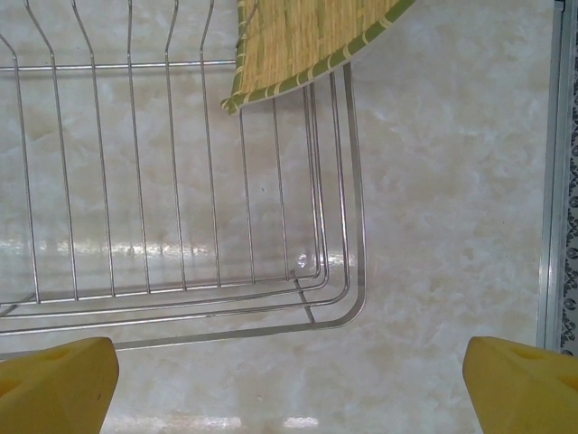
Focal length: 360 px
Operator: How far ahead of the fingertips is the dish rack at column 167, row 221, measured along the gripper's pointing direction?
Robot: The dish rack is 22.7 cm ahead.
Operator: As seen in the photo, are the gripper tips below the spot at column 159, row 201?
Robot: Yes.
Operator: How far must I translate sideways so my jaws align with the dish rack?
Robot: About 11.2 cm left.
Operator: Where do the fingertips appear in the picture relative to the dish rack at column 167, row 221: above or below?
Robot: In the picture, the fingertips are below the dish rack at column 167, row 221.
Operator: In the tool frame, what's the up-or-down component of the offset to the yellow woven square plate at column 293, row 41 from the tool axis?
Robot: Go 7.8 cm up.
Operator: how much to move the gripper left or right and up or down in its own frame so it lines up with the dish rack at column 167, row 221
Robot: The gripper should go 11.2 cm left and 7.0 cm down.
